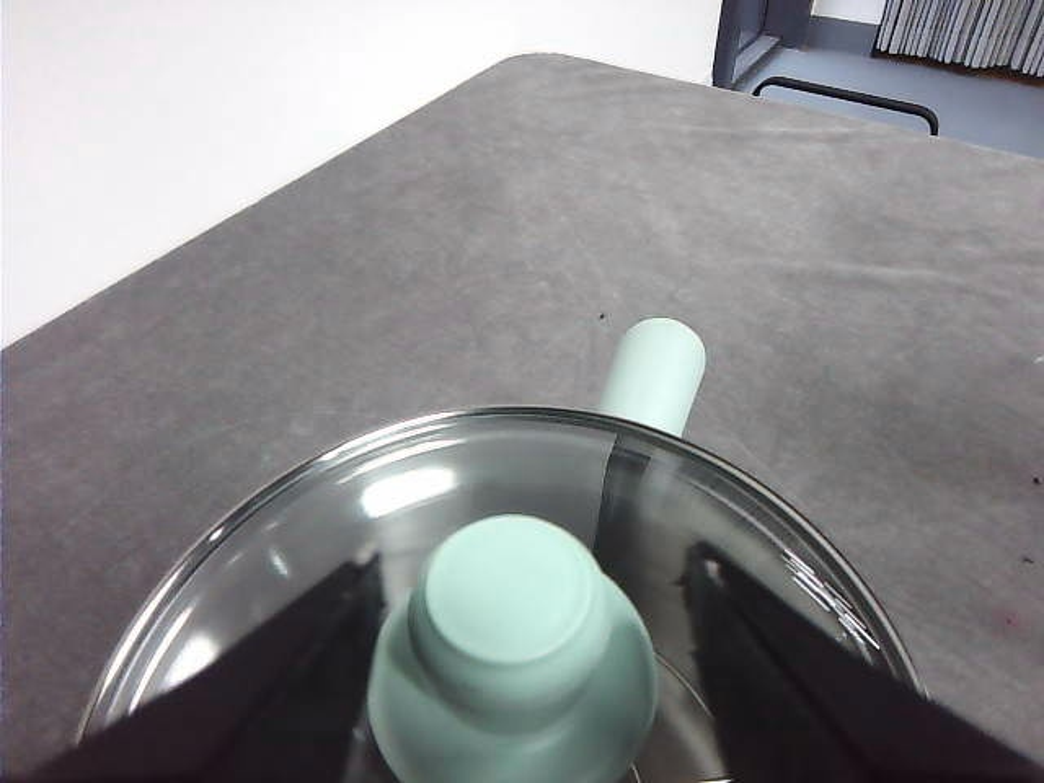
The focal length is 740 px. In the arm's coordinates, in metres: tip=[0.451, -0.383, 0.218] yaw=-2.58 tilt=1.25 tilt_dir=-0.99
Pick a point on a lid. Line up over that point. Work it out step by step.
Lid: at (628, 488)
Where the gripper would land: (540, 570)
Offset right in the image ≈ 0.021 m
Offset up in the image ≈ 0.060 m
Image right, in the arm's axes = (cos(yaw), sin(yaw)) = (cos(-2.58), sin(-2.58)) = (-0.846, -0.533)
Image up, in the arm's axes = (-sin(yaw), cos(yaw)) = (0.533, -0.846)
Move = offset right × image right + offset up × image up = 0.021 × (-0.846, -0.533) + 0.060 × (0.533, -0.846) = (0.014, -0.062) m
Target = tip + move = (0.451, -0.383) + (0.014, -0.062) = (0.465, -0.445) m
Distance to move = √(0.014² + (-0.062)²) = 0.064 m
Lined up before moving (within 0.02 m)? 0.064 ≥ 0.02, so no
